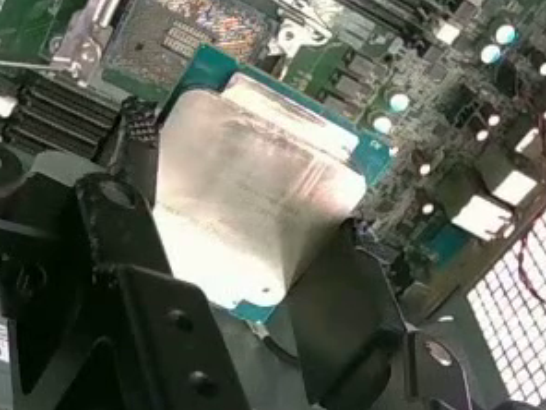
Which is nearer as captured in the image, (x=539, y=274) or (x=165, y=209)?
(x=165, y=209)

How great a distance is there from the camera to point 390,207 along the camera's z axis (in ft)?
1.192

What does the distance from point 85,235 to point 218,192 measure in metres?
0.051

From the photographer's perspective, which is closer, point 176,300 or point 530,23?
point 176,300

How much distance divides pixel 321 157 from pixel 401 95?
18.6 centimetres

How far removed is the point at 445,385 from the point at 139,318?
5.6 centimetres

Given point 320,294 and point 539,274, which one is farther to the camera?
point 539,274

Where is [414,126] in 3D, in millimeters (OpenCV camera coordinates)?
(62, -35, 340)

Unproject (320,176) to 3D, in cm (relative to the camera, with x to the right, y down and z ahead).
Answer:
(0.9, -0.6, 14.8)

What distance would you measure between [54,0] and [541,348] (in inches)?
9.39

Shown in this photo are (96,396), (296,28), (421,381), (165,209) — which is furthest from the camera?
(296,28)

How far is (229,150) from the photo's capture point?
0.468 feet

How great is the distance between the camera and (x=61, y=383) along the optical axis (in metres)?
0.090

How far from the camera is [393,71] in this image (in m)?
0.325

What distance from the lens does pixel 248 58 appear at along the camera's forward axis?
0.315 metres

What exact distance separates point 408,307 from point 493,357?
5.7 centimetres

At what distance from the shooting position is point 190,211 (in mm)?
146

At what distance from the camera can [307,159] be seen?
0.146m

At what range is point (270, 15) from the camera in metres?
0.305

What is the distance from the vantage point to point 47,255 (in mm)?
102

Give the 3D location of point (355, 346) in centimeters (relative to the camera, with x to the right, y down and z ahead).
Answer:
(1.4, 2.5, 13.1)

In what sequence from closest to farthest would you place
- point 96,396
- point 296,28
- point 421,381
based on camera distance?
point 96,396 < point 421,381 < point 296,28

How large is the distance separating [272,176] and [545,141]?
20.2 cm
